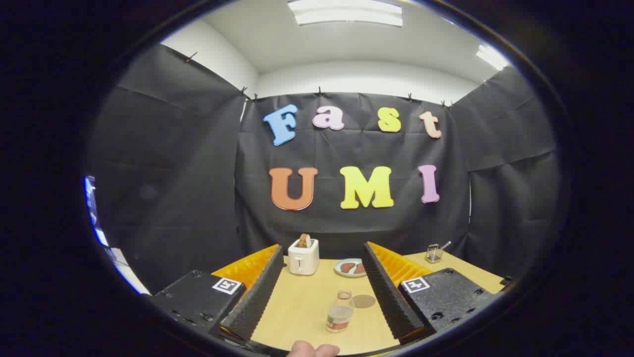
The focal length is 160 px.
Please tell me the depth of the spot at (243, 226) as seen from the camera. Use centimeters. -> From where the picture was taken, the spot at (243, 226) is about 99.8 centimeters away.
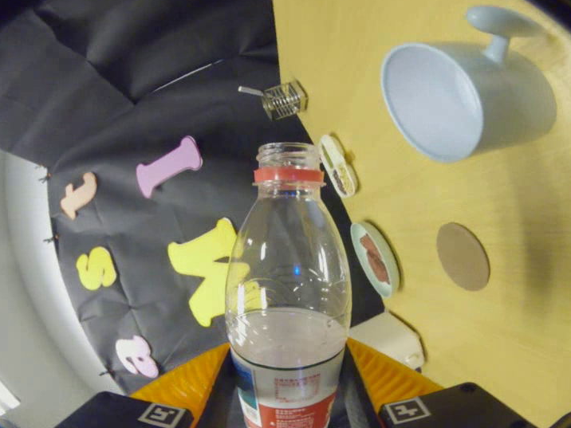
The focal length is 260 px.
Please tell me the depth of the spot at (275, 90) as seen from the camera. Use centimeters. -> From where the picture was taken, the spot at (275, 90) is about 58.2 centimeters away.
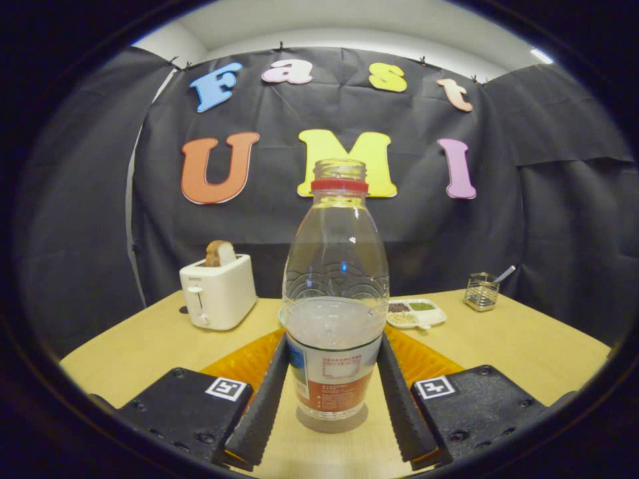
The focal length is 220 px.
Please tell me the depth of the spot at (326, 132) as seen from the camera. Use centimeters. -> From where the picture was taken, the spot at (326, 132) is about 71.0 centimeters away.
